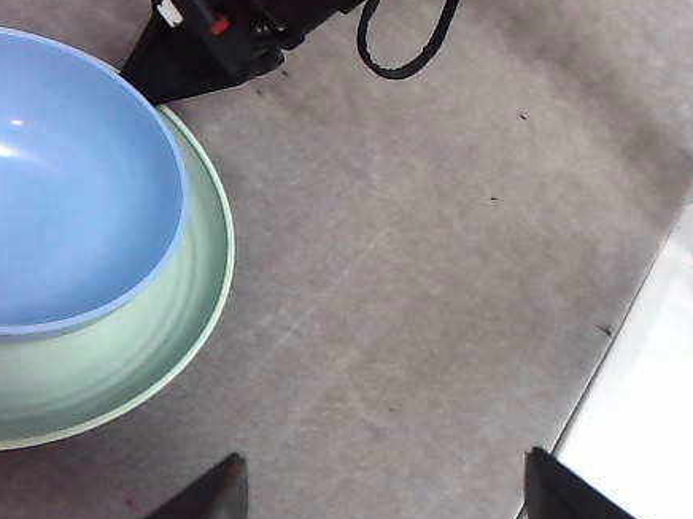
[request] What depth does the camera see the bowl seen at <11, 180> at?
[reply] Around 13 inches.
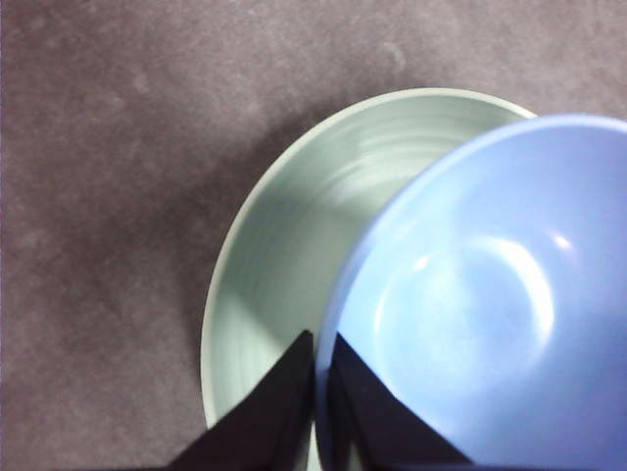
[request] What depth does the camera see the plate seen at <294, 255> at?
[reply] Around 7 inches.
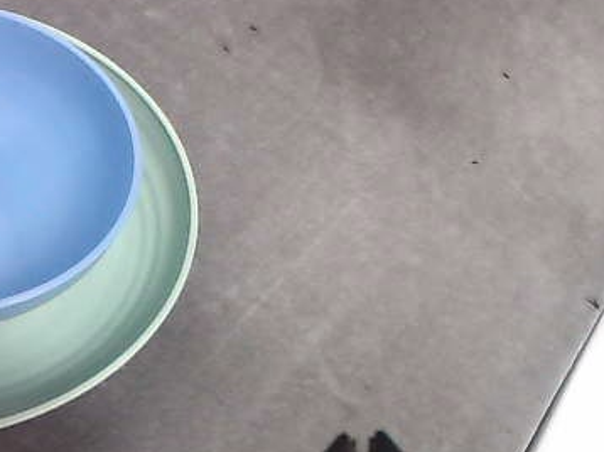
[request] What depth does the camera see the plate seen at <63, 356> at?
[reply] Around 11 inches.
